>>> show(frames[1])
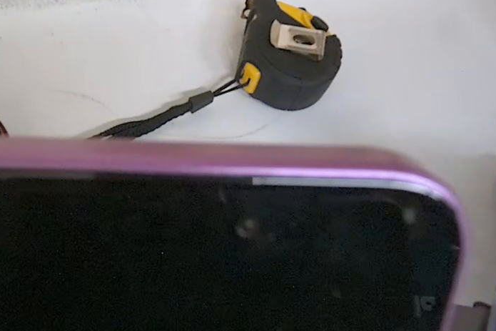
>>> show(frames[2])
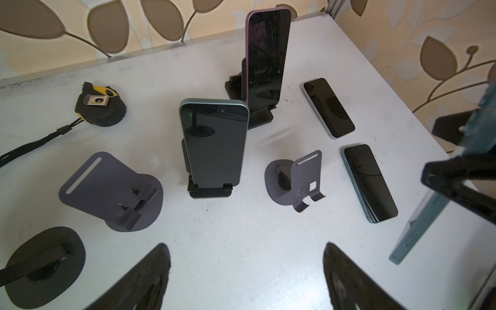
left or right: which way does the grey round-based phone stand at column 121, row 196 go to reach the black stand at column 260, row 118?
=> right
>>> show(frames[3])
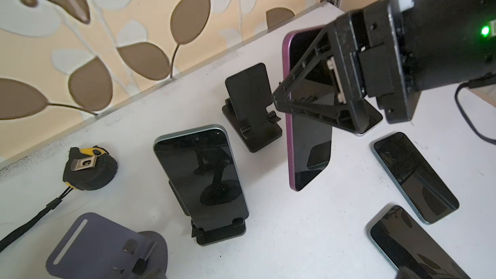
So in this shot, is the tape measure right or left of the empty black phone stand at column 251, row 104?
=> left
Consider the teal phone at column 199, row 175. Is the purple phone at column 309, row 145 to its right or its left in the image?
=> right
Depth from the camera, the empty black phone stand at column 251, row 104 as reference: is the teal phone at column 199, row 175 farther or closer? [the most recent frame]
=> closer
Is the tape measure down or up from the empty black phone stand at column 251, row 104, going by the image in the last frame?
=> down
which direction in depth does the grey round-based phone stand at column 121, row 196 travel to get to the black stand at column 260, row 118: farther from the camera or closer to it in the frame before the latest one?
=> farther
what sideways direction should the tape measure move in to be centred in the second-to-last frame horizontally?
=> right
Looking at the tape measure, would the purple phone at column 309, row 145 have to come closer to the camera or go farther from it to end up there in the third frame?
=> farther
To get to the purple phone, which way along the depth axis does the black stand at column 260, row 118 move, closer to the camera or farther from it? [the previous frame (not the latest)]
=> closer
